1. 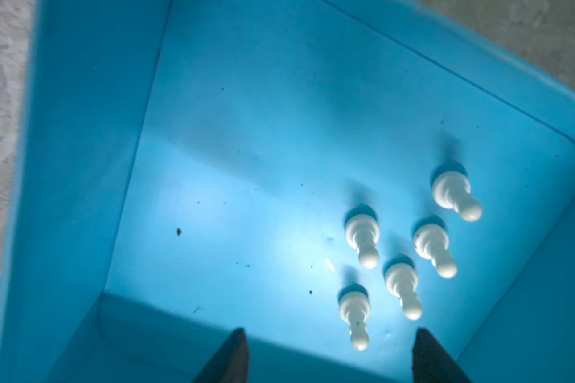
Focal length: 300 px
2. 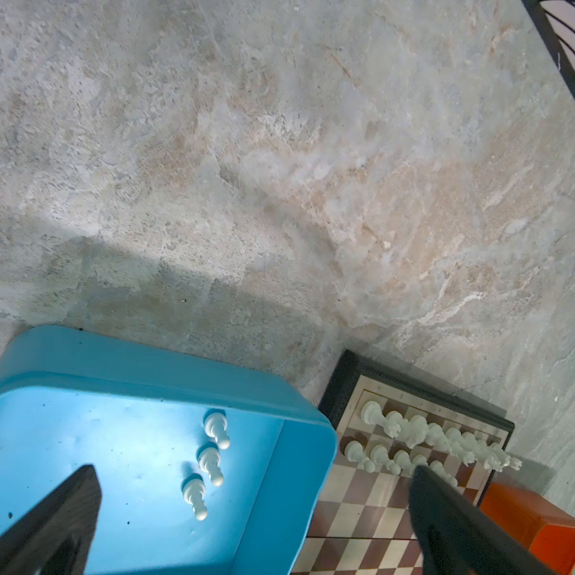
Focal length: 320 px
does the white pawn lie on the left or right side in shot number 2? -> left
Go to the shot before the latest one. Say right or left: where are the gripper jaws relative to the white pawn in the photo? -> left
